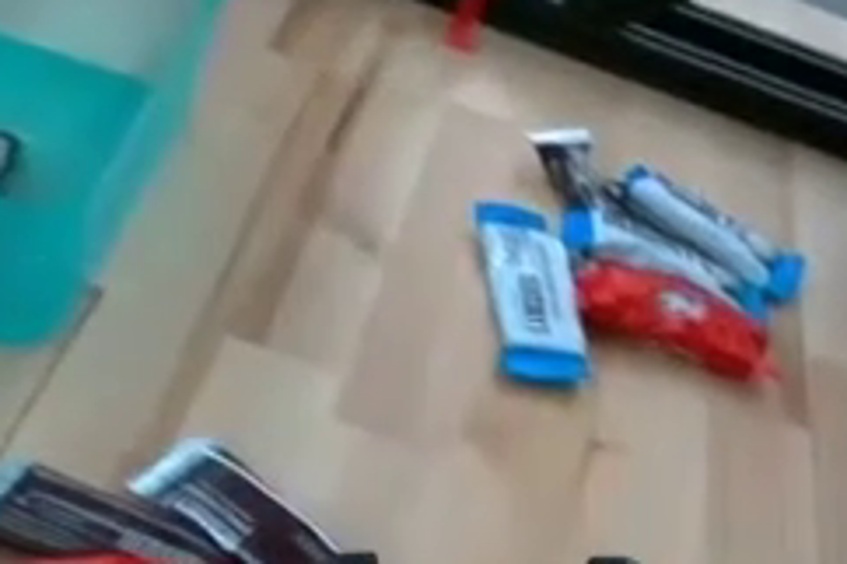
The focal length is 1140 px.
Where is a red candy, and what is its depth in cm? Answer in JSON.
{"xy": [649, 306], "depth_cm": 44.0}
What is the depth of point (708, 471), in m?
0.409
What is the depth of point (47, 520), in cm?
31.0
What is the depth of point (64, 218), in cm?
31.9
